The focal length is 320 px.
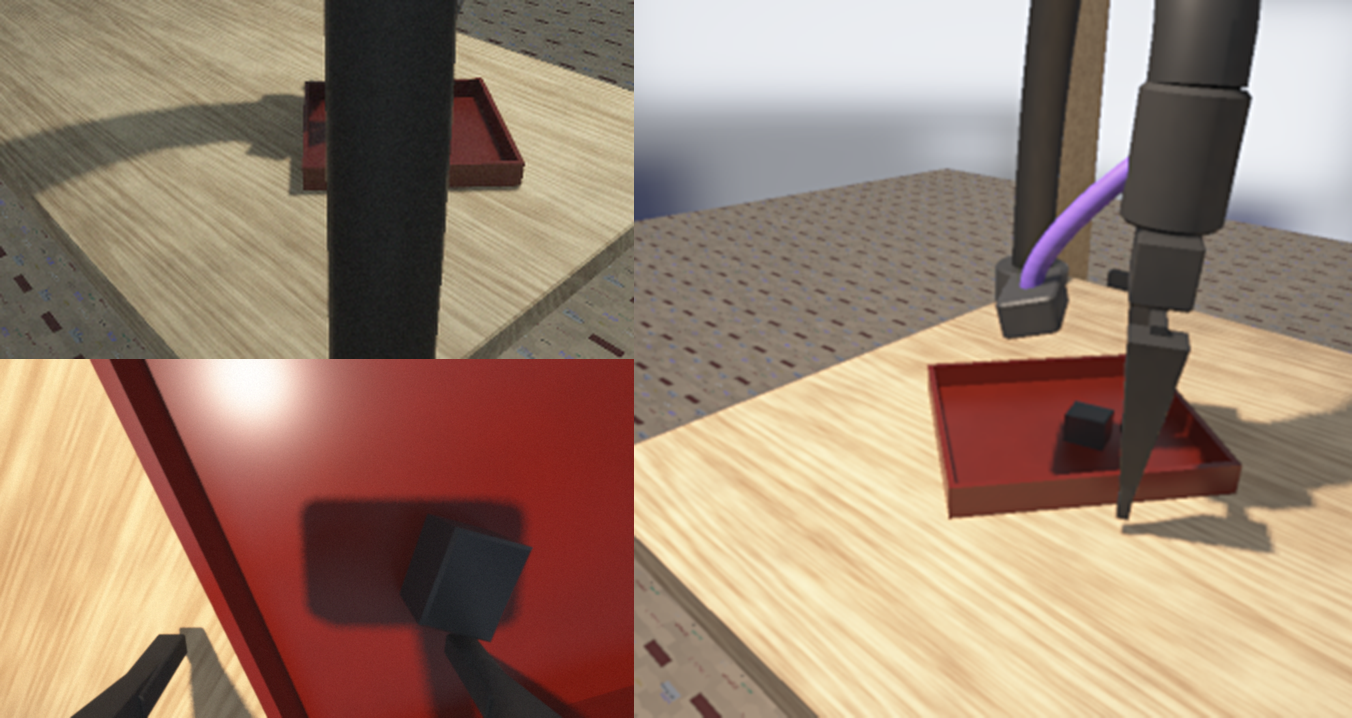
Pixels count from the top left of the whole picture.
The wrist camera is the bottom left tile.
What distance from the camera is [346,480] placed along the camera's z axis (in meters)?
0.105

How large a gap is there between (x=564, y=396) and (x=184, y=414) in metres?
0.119

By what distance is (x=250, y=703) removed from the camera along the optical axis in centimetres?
13.0

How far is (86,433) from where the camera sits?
10.4 cm

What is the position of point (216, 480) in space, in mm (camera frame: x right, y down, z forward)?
(-33, -19, 105)

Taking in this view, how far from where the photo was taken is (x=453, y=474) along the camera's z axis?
10.4 centimetres

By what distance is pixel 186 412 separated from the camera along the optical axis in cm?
9.9

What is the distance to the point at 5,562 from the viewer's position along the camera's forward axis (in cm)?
11.5

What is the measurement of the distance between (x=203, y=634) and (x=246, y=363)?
97 mm

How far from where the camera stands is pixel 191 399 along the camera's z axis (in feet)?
0.323

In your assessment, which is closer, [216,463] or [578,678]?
[216,463]

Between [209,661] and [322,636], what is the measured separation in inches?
1.82

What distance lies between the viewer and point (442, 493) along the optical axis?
106 millimetres

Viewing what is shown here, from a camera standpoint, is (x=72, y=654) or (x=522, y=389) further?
(x=72, y=654)

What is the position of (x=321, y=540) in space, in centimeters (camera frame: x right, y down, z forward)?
(0.1, 0.1, 11.0)

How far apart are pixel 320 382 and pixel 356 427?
0.058 feet

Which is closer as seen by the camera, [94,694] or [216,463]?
[216,463]

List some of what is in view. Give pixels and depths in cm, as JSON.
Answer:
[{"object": "block", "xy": [462, 577], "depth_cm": 8.7}, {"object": "tray", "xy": [351, 500], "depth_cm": 10.6}]
